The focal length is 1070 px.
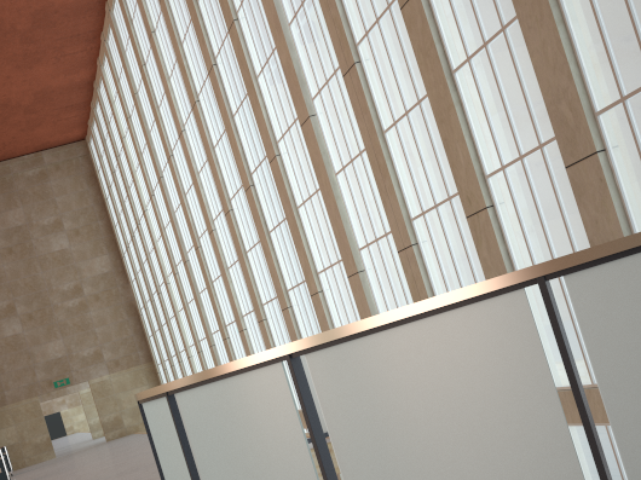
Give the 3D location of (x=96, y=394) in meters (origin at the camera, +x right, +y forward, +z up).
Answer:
(-12.89, 60.31, -8.87)

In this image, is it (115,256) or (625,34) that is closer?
(625,34)

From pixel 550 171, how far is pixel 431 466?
8.10 metres

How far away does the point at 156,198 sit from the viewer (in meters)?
45.7

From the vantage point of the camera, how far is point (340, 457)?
26.9 ft

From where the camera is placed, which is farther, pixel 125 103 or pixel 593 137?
pixel 125 103

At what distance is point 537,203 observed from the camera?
1552 cm

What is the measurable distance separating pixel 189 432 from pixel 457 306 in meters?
3.74

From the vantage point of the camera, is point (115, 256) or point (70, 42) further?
point (115, 256)

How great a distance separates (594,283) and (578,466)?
120 centimetres

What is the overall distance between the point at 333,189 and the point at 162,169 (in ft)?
66.7

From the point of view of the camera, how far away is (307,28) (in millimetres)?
22498

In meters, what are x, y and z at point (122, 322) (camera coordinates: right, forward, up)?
(-11.49, 61.44, -4.74)

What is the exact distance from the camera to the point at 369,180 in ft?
70.1

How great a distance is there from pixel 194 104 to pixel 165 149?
6801mm

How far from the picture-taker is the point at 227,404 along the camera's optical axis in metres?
9.23

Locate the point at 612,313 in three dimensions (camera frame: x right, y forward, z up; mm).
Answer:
(1835, 6985, -477)

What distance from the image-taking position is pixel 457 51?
655 inches

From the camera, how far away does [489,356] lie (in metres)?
7.32

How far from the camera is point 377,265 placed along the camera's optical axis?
22244 mm

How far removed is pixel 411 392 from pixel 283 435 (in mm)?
1442

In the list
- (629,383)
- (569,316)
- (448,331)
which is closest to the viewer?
(629,383)

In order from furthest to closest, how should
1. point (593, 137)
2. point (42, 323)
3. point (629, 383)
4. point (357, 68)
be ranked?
point (42, 323) → point (357, 68) → point (593, 137) → point (629, 383)
